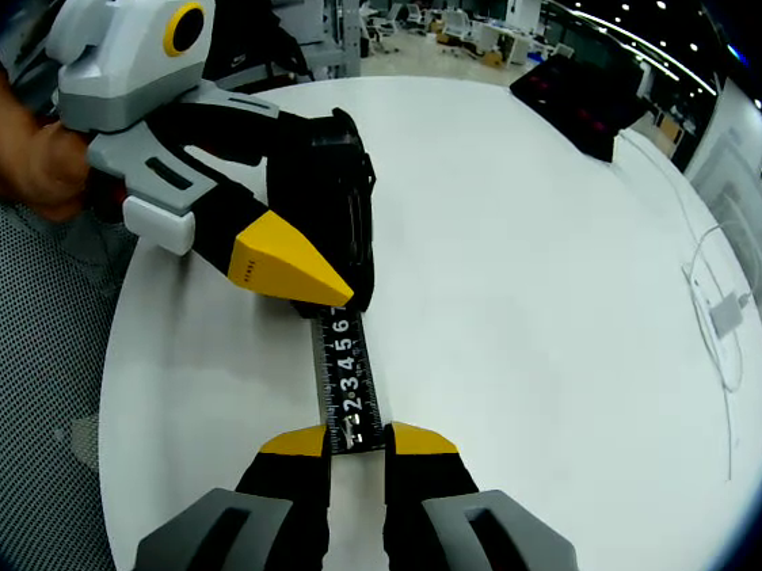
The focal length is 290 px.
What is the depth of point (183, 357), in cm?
14.9
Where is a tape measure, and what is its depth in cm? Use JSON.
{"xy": [347, 392], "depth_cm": 12.9}
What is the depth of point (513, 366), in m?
0.140
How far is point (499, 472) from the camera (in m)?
0.109
